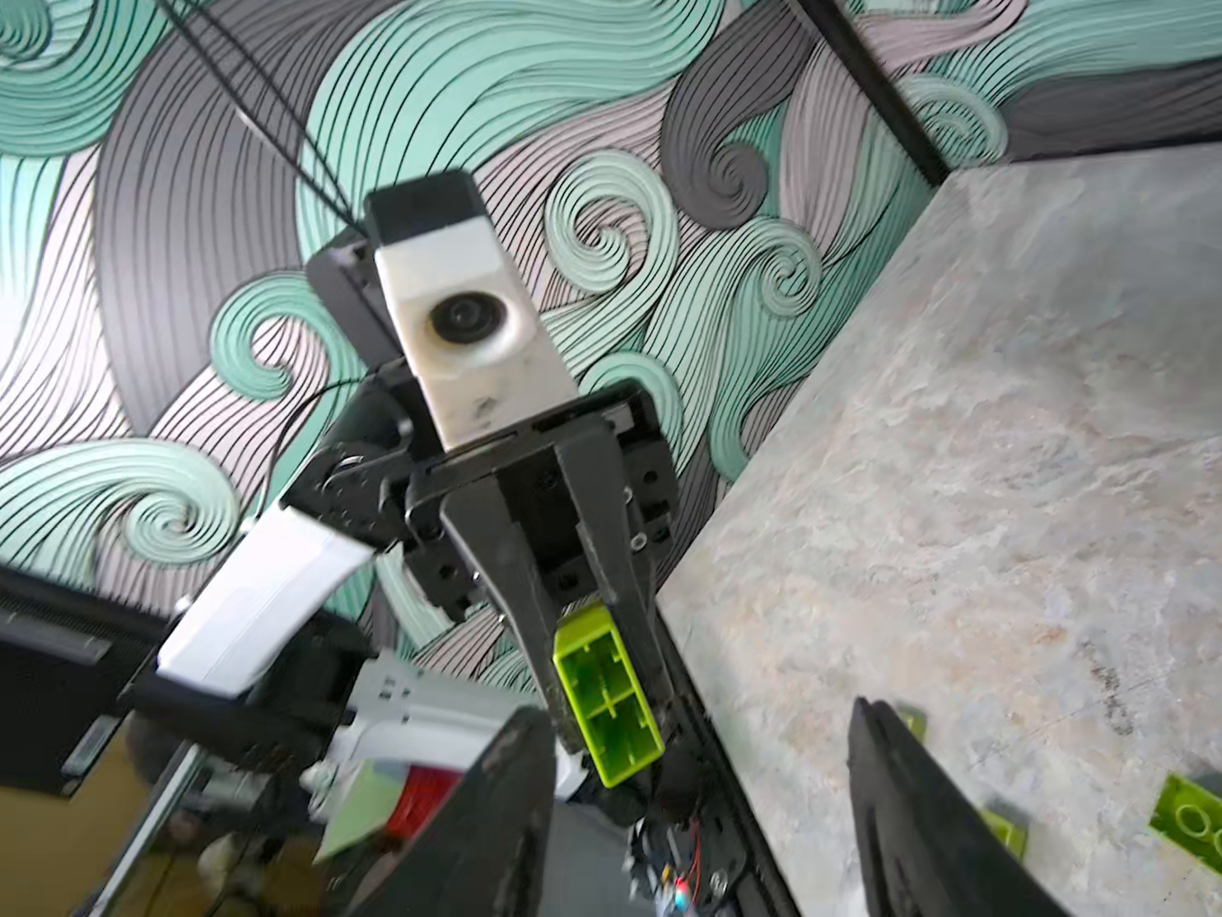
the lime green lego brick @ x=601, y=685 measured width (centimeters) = 2
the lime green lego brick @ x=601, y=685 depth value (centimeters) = 15
